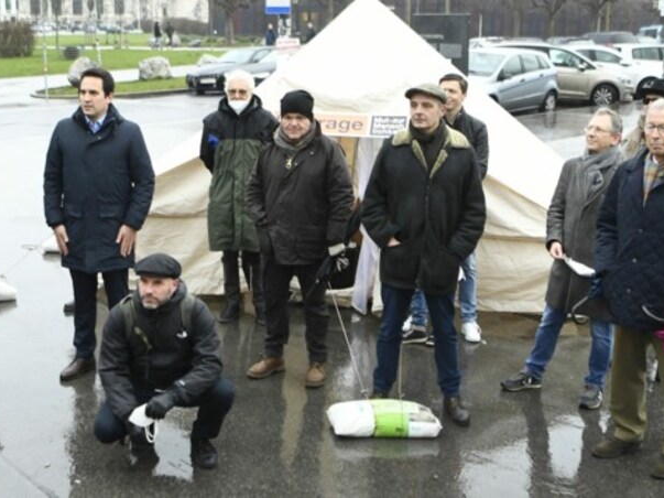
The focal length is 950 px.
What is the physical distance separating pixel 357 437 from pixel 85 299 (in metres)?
2.04

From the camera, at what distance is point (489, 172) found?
7462 millimetres

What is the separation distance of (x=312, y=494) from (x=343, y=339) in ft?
8.01

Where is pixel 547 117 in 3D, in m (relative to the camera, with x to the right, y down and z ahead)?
(5.11, -3.12, 22.57)

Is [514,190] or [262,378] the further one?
[514,190]

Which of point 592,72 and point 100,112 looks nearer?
point 100,112

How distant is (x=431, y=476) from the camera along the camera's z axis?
493 centimetres

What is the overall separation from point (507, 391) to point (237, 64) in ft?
82.0

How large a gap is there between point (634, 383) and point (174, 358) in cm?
244

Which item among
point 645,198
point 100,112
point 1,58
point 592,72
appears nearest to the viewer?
point 645,198

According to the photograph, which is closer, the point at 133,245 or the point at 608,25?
the point at 133,245

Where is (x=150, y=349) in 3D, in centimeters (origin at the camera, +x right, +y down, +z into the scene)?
(-93, 51, 480)

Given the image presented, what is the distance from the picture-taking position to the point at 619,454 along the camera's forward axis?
17.0 feet

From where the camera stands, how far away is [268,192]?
5999 millimetres

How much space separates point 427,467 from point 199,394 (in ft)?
4.21

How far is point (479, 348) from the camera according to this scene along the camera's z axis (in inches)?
273

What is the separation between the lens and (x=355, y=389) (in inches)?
241

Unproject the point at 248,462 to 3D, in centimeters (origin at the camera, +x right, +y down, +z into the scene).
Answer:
(-44, 113, 502)

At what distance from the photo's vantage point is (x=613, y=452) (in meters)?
5.16

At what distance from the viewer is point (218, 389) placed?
479 cm

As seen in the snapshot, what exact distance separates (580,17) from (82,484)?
75.6 m

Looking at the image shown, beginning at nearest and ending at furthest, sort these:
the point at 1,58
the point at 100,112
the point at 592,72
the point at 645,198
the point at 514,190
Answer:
the point at 645,198 < the point at 100,112 < the point at 514,190 < the point at 592,72 < the point at 1,58

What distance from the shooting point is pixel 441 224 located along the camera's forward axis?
525cm
